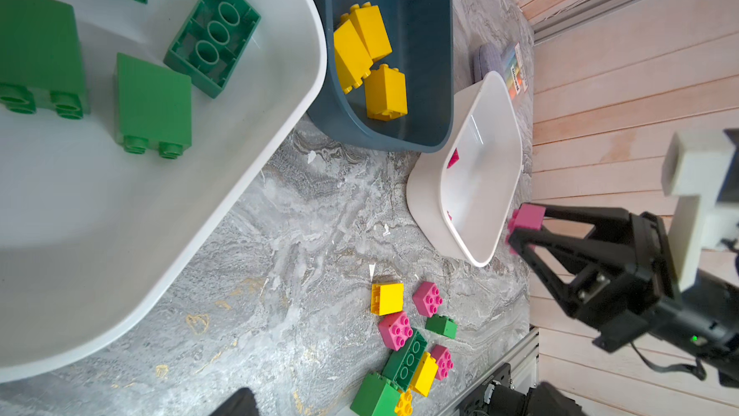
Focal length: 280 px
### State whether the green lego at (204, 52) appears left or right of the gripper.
Left.

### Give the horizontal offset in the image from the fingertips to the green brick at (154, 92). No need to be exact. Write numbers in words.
Left one hundred twenty-eight millimetres.

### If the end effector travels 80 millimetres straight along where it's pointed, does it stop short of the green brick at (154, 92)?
Yes.

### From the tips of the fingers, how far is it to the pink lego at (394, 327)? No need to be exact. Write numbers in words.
Two hundred thirty-four millimetres.

